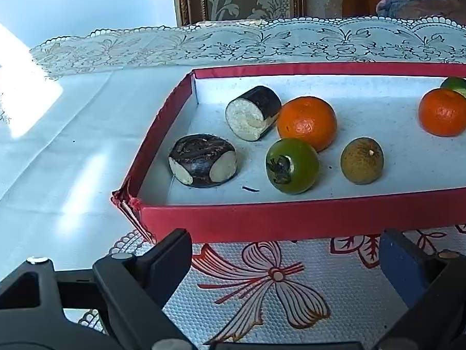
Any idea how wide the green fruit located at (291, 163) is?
~1.3 inches
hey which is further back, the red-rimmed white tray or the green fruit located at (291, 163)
the green fruit
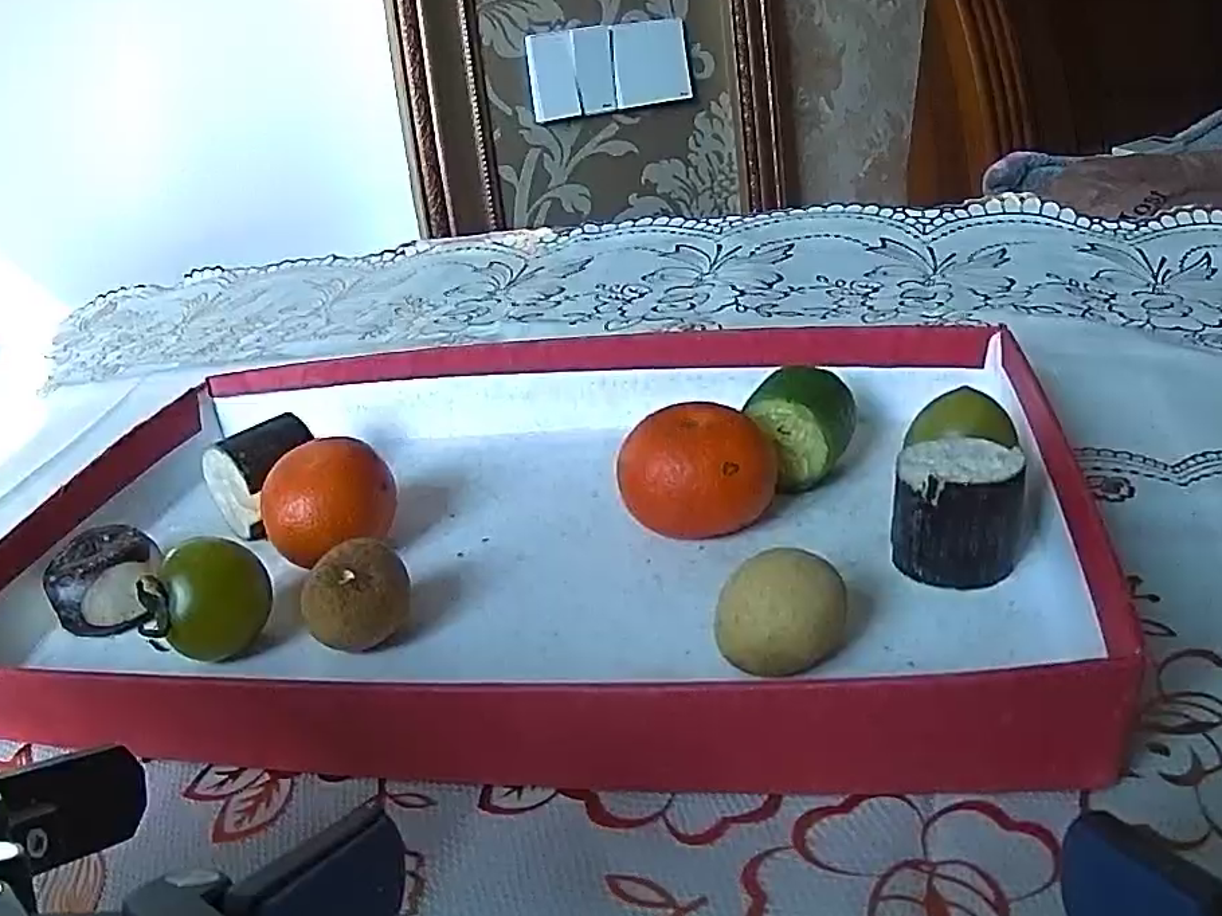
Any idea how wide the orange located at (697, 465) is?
~1.7 inches
